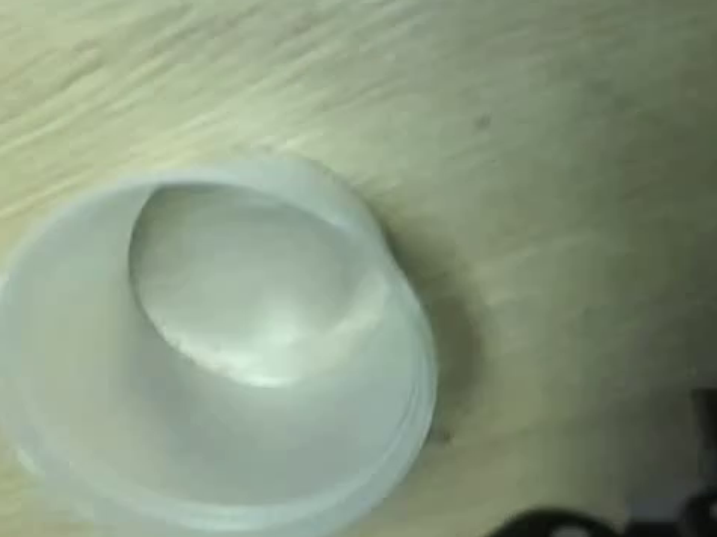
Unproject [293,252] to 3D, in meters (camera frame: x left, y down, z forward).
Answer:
(0.020, -0.005, 0.371)

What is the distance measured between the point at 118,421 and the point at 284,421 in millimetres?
52

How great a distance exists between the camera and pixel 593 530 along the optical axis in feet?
0.38

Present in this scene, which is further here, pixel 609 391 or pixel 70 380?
pixel 609 391

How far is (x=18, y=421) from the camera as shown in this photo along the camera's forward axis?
1.037 feet

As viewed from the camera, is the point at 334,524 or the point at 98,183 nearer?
the point at 334,524

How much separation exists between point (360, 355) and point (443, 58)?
101mm

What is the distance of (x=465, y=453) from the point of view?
0.40 meters

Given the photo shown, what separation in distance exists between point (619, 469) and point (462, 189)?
120mm

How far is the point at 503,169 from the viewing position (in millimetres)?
357

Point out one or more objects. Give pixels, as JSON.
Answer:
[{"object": "clear cup", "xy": [215, 350]}]

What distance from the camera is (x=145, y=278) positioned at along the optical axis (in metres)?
0.38

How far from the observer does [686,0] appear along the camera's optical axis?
1.092 feet

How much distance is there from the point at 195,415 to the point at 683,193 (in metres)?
0.17

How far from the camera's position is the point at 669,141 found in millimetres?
348

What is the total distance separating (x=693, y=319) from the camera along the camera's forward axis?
0.37 m

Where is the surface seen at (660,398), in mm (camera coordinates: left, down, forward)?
(-106, 46, 381)
